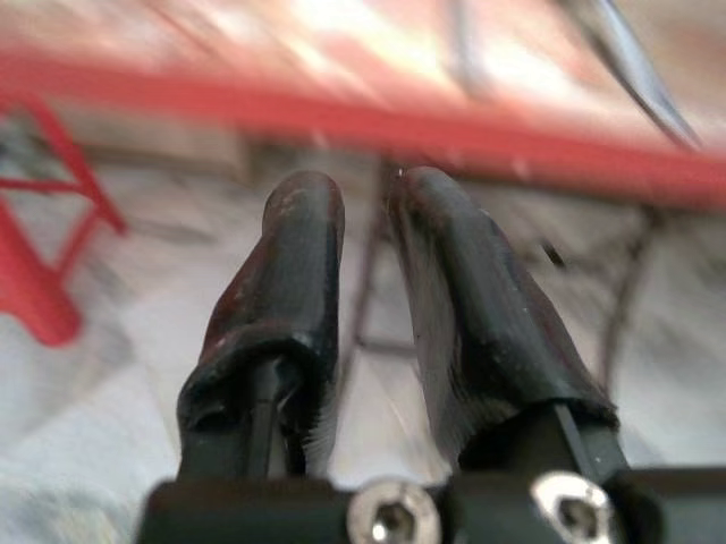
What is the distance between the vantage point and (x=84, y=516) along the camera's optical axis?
0.708 metres

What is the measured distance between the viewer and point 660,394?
2.687 ft

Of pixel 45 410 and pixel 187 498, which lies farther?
pixel 45 410

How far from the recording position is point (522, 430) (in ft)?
0.243

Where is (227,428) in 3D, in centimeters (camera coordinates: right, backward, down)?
(-2.1, -7.2, 2.6)

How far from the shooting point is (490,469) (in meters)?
0.079

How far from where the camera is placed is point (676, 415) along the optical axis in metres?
0.804

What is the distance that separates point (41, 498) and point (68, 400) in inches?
5.98

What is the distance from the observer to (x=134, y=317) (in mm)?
874

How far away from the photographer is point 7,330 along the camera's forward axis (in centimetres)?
85.3

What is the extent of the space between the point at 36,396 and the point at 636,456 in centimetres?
103.9

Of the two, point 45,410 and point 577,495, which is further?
point 45,410

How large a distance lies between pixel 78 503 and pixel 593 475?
88.2 cm

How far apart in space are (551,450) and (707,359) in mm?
1003

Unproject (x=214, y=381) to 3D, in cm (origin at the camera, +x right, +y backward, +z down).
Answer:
(-2.3, -7.2, 1.8)

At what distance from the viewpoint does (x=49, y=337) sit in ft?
2.686

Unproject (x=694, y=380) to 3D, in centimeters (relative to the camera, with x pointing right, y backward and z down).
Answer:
(60.3, -83.4, 20.7)

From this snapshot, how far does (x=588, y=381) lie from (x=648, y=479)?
18 millimetres

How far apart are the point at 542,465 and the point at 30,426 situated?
95.9 cm

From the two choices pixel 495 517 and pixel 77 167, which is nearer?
pixel 495 517

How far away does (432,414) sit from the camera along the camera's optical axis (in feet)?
0.295
